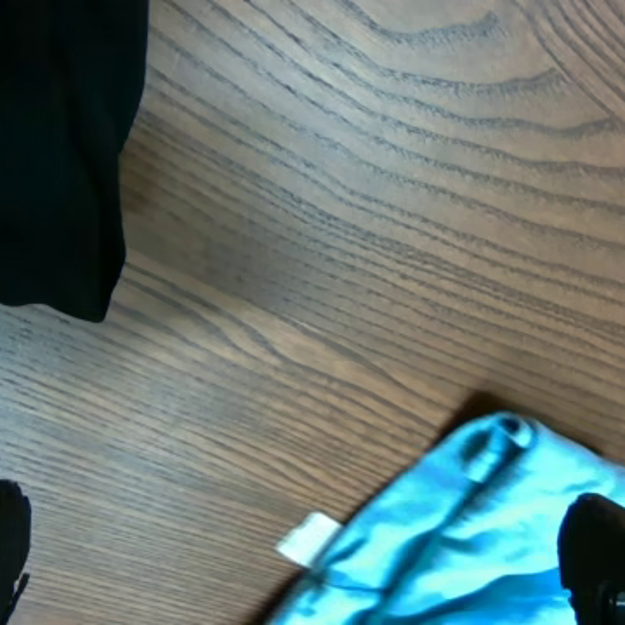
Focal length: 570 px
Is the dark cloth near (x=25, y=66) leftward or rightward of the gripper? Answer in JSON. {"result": "left"}
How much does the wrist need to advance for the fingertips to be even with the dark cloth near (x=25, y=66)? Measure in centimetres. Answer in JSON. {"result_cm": 4.0}
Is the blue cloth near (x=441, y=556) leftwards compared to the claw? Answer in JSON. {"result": false}
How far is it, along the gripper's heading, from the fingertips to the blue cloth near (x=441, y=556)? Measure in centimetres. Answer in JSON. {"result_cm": 10.4}
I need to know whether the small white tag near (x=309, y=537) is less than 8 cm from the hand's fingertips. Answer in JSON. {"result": false}
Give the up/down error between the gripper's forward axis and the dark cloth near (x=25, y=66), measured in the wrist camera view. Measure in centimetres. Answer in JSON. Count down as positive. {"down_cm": -6.8}
